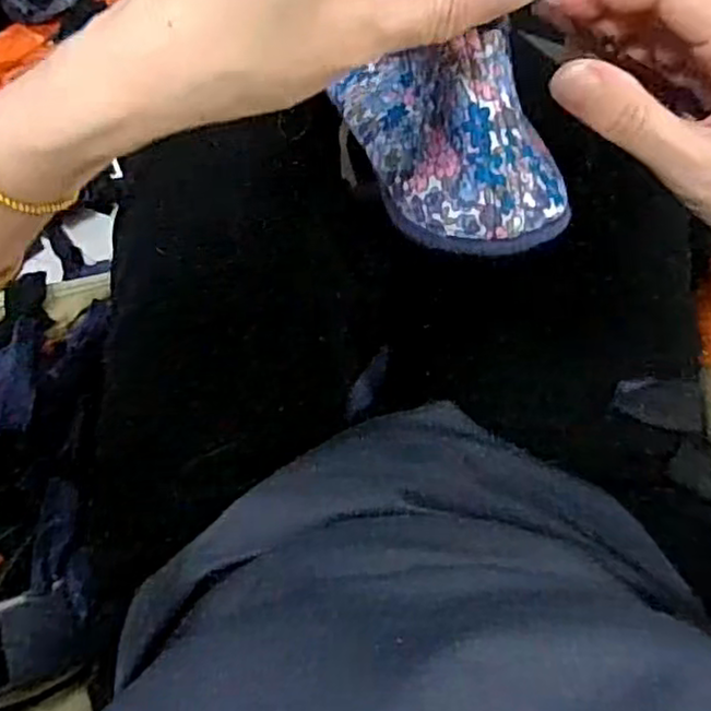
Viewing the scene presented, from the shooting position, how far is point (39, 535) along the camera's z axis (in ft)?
1.63

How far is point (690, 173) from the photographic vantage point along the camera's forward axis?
251mm

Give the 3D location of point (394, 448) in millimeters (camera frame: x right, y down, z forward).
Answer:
(19, 45, 424)

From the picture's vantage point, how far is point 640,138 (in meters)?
0.25

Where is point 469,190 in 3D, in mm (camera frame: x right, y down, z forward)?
(37, -56, 244)

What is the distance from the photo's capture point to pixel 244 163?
1.546 feet

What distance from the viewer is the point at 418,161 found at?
0.26m

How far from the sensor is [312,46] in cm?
18.9

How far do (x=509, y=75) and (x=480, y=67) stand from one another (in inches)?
0.51

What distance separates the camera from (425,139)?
266 mm

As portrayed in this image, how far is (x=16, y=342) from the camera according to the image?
0.46 meters

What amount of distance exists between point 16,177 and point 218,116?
0.203 feet

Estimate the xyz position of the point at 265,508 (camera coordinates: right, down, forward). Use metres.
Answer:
(-0.049, 0.076, 0.414)

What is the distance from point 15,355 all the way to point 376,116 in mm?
297

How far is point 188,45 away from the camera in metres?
0.18
